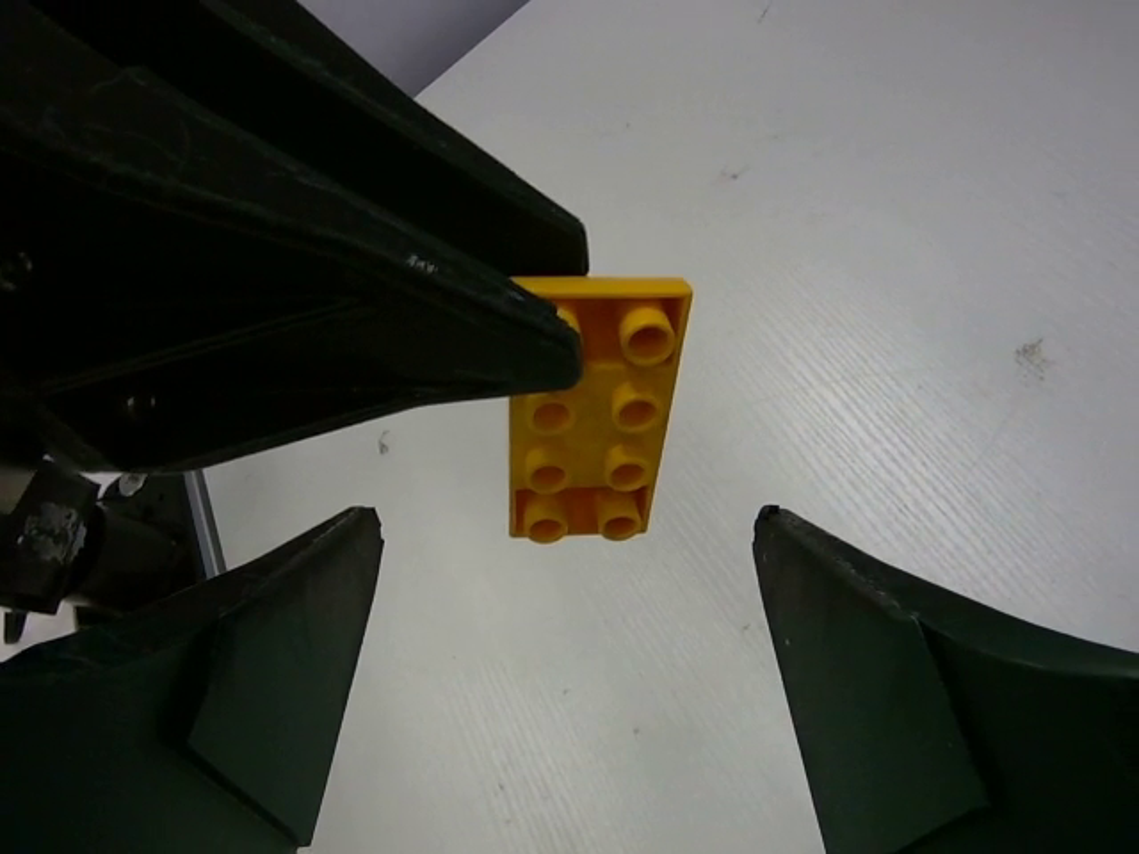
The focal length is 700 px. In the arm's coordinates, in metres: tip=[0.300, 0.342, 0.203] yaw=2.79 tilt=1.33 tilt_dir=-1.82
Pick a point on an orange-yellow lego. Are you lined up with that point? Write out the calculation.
Orange-yellow lego: at (588, 443)
Where the gripper would land, going straight down: (563, 522)
Error right in the picture: about 0.012 m
Error up in the picture: about 0.010 m
Picture right, in the arm's axes = (cos(yaw), sin(yaw)) = (cos(2.79), sin(2.79)) = (-0.939, 0.344)
Picture up, in the arm's axes = (-sin(yaw), cos(yaw)) = (-0.344, -0.939)
Move = error right * picture right + error up * picture up = 0.012 * (-0.939, 0.344) + 0.010 * (-0.344, -0.939) = (-0.015, -0.005) m
New position = tip + move = (0.300, 0.342) + (-0.015, -0.005) = (0.285, 0.337) m
Distance to move = sqrt((-0.015)^2 + (-0.005)^2) = 0.016 m
Lined up (within 0.02 m)? 0.016 < 0.02, so yes
